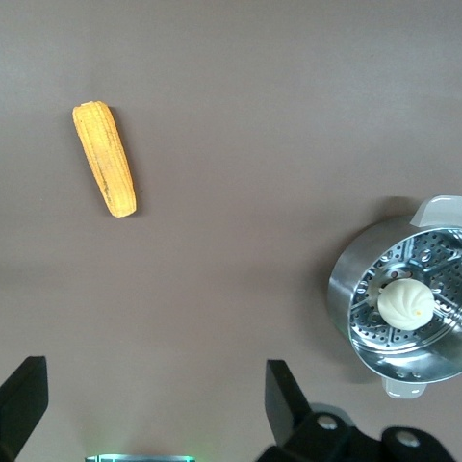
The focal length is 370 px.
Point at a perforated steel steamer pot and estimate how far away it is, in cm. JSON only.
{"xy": [430, 247], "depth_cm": 56.1}
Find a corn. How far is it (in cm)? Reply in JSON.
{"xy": [92, 117], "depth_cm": 46.5}
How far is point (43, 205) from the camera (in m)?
0.539
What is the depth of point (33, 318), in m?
0.587
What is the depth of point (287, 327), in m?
0.600
